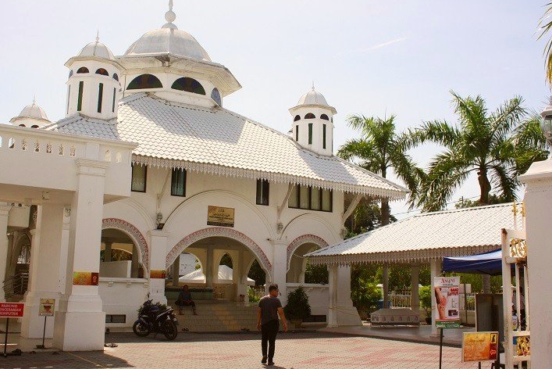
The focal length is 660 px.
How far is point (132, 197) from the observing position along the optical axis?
66.9 feet

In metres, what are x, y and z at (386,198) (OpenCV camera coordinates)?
(4.17, 0.55, 25.01)

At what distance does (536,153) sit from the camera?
22.2 metres

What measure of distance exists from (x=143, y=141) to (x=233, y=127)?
531 centimetres

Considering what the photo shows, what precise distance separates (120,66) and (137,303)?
8.08 metres

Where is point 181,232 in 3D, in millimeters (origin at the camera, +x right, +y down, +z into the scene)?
(-3069, 1559, 21366)

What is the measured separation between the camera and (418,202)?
25.9 meters

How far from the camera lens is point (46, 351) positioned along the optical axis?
12740 mm

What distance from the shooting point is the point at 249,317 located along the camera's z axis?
22.5 m

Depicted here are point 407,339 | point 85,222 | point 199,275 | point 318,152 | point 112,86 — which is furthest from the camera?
point 199,275

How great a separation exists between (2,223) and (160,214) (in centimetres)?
530

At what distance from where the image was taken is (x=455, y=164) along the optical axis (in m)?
23.7

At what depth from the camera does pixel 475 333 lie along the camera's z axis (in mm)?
8385

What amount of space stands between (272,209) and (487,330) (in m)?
14.1

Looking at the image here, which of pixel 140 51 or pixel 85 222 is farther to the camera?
pixel 140 51

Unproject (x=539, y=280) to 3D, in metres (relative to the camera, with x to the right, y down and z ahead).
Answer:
(2.75, 1.00, 6.93)

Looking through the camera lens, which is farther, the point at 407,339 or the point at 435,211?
the point at 435,211

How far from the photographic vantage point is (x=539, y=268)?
273 inches

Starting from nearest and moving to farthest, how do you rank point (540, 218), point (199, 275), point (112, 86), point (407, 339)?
point (540, 218)
point (407, 339)
point (112, 86)
point (199, 275)

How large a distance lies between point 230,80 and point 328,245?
771cm

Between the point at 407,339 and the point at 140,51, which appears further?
the point at 140,51

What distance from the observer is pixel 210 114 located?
25.2m

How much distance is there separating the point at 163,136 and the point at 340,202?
786 cm
